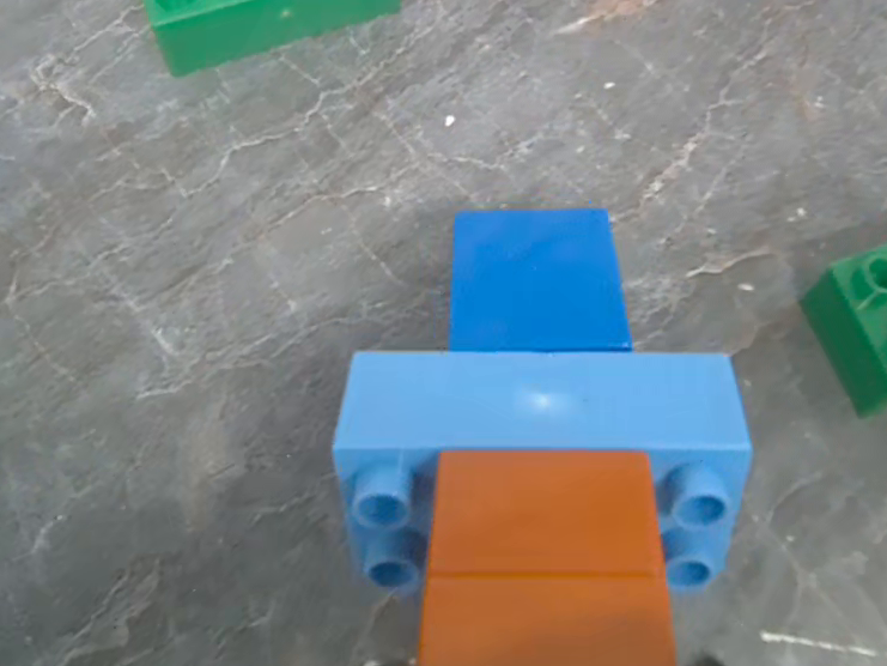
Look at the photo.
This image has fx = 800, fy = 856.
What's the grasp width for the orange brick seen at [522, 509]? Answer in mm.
17 millimeters.

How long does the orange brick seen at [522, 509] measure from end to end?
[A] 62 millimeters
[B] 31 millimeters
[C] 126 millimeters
B

